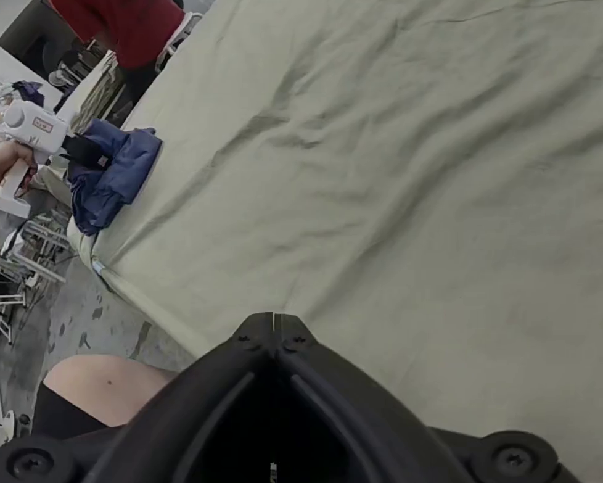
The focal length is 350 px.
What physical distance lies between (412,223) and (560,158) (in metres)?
0.111

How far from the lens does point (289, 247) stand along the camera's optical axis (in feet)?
0.981

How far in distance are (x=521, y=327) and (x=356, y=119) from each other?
0.749 ft

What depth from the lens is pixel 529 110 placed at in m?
0.206

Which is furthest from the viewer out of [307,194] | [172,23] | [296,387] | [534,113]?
[172,23]

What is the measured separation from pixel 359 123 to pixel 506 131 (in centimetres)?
13.6

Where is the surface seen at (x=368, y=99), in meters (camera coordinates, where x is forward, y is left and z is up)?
(0.314, -0.066, 0.134)

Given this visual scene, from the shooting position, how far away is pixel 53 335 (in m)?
1.916

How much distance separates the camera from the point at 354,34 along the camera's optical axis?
1.224 feet

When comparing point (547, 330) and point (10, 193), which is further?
point (10, 193)

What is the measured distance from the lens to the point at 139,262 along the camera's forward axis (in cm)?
45.6

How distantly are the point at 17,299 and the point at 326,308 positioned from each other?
388.3 centimetres

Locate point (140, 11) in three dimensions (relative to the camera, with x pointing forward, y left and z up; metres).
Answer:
(1.118, 0.659, 0.924)

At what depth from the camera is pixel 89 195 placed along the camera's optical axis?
1.999 ft

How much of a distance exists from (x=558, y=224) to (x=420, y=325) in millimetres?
103

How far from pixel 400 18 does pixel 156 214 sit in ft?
1.358

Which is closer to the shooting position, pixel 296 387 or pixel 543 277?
pixel 296 387

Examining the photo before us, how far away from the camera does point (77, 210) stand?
1.985 ft

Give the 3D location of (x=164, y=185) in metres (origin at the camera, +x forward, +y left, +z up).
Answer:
(0.515, 0.213, 0.083)

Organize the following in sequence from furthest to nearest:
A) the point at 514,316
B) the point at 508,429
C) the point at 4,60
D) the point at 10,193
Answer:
the point at 4,60 → the point at 10,193 → the point at 514,316 → the point at 508,429

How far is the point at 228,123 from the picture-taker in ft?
1.547

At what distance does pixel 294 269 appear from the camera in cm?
28.5

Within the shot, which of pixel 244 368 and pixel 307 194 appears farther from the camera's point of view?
pixel 307 194
